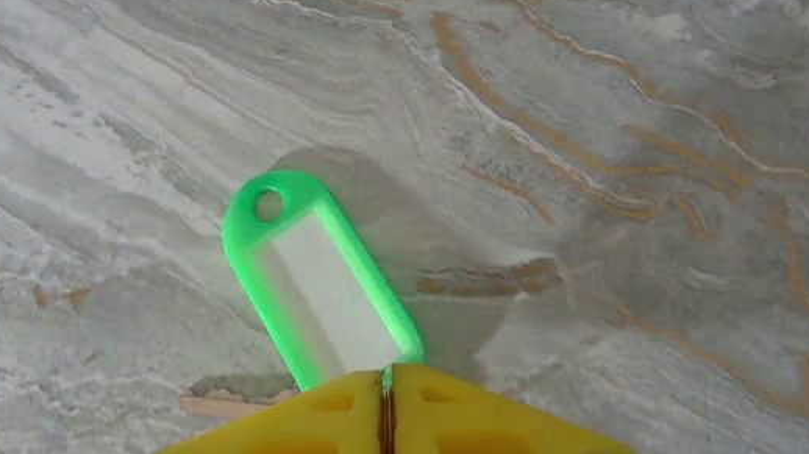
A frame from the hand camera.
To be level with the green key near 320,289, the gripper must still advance 2.0 cm.
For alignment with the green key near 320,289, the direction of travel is left.
